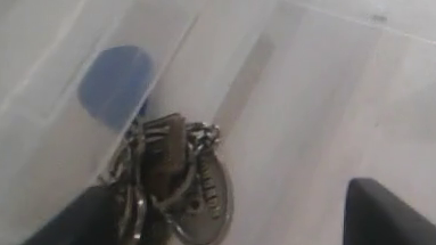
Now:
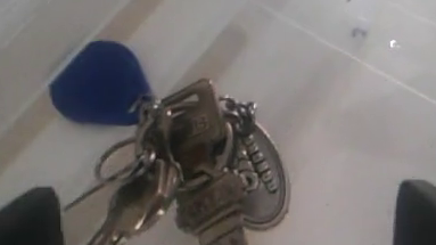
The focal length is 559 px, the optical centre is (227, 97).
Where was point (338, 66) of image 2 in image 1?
[373, 51]
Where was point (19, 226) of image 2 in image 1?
on the gripper
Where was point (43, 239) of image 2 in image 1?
on the gripper
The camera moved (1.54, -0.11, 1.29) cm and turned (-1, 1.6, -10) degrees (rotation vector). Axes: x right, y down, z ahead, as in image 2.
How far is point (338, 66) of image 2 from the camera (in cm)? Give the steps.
Same point in image 1: (373, 51)
Lens distortion: small
With the camera's turn undone = (373, 51) rotated by (1, -1.6, 10) degrees = (363, 66)
Shift in x = 363 - 338 = 25 px
Pixels from centre = 363 - 227 = 136 px
Depth = (focal length · move right - pixels from centre · move ahead) / shift = (559 · 1.54 - 136 · 1.29) / 25 = (860.86 - 175.44) / 25 = 685.42 / 25 = 27.4 cm
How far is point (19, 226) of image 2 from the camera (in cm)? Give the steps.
Same point in image 1: it moves with the camera, so can't triangulate
Estimated depth ≈ 9.9 cm
